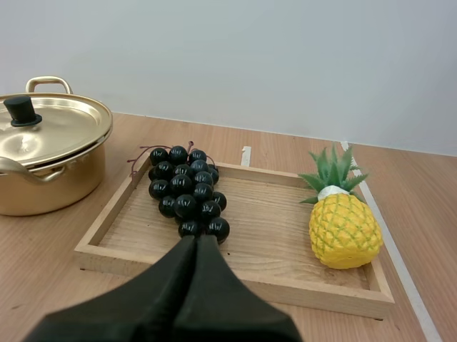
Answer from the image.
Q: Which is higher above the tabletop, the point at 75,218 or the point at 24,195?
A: the point at 24,195
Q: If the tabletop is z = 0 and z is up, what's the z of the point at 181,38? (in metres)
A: 0.135 m
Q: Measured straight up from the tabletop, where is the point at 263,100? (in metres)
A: 0.055 m
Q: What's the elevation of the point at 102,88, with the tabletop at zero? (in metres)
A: 0.042 m
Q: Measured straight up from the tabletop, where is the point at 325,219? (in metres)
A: 0.056 m
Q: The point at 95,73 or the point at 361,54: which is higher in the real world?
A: the point at 361,54
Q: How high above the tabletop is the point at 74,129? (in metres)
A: 0.070 m
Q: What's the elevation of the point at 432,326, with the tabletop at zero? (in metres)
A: 0.000 m
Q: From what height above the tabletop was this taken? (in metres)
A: 0.219 m
